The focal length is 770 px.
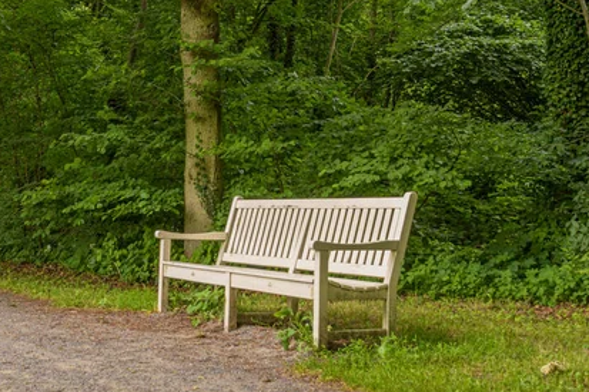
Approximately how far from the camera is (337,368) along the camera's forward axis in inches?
200

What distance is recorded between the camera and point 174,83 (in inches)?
479

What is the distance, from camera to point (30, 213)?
13.6 m

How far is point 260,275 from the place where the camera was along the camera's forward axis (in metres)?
6.36

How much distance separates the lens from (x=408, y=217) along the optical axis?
6027 mm

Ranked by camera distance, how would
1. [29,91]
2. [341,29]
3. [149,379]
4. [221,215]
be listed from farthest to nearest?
[341,29] → [29,91] → [221,215] → [149,379]

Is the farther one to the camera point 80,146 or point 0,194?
point 0,194

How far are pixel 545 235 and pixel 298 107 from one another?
4.12m

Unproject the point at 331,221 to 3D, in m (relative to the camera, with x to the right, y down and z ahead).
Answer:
(0.33, 0.23, 6.89)

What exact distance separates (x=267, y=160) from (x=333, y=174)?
1.05 meters

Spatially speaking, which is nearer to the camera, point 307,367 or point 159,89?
point 307,367

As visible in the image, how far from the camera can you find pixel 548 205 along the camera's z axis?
34.9 ft

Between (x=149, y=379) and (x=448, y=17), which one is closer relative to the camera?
(x=149, y=379)

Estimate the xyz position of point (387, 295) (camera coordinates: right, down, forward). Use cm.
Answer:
(72, 78, 596)

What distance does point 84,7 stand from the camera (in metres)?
19.3

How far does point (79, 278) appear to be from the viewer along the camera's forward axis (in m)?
11.9

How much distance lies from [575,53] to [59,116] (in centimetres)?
873

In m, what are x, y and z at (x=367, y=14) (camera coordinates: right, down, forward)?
(1.93, -4.79, 20.45)

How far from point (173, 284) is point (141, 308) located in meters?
1.90

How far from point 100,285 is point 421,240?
179 inches

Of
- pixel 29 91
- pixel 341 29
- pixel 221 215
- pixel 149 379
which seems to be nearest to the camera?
pixel 149 379

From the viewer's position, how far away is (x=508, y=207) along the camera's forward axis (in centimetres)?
1084

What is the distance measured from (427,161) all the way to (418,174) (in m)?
0.19
